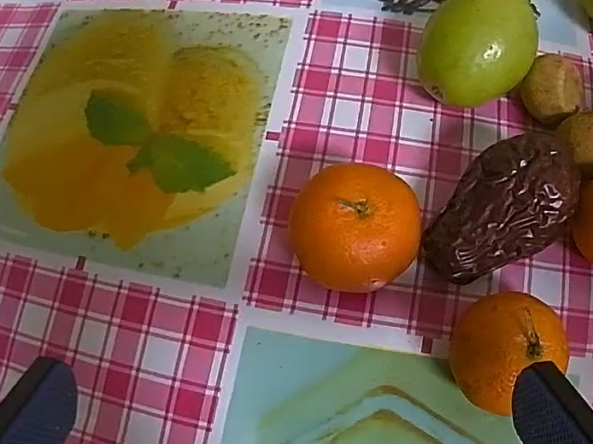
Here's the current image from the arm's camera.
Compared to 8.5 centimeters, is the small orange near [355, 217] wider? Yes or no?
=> no
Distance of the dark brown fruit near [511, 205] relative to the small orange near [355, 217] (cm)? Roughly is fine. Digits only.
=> 5
